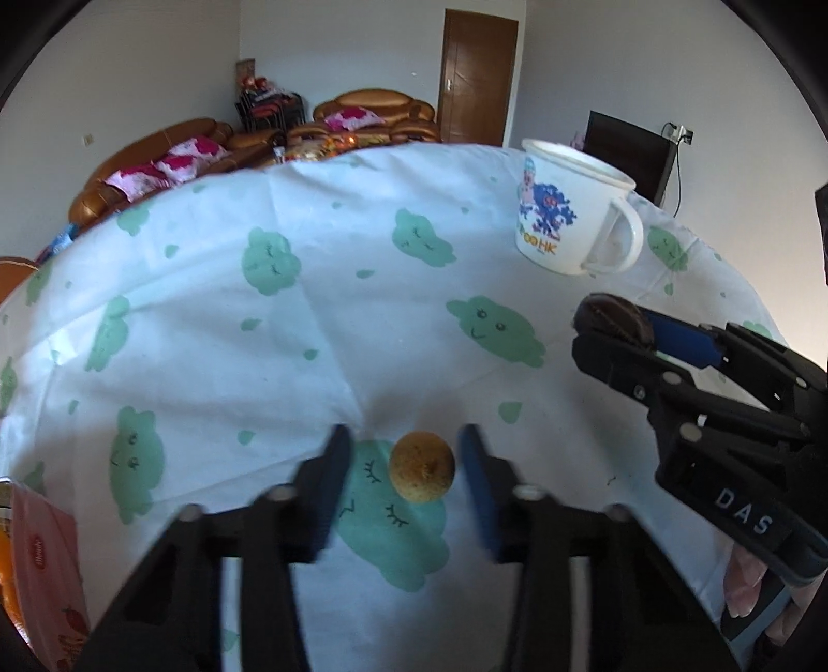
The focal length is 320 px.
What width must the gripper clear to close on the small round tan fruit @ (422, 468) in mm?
24

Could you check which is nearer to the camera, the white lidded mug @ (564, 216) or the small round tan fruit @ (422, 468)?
small round tan fruit

